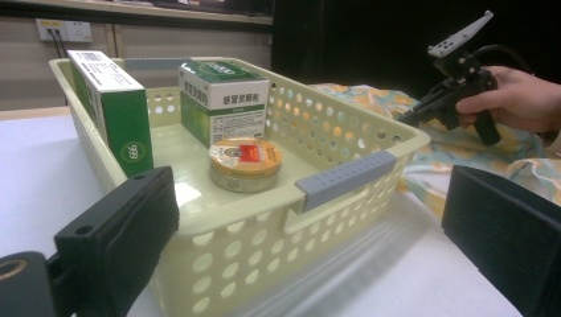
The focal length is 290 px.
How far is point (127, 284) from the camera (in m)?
0.064
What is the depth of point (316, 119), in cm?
30.4
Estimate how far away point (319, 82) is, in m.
1.583
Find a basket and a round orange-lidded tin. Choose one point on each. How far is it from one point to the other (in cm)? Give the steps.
Basket: pixel (248, 239), depth: about 13.7 cm
Round orange-lidded tin: pixel (246, 159), depth: about 26.8 cm
Offset across the image: about 4.1 cm
Depth offset = 26.8 - 13.7 = 13.1 cm
Total distance = sqrt(offset across the image^2 + depth offset^2) = sqrt(4.1^2 + 13.1^2) = 13.7 cm
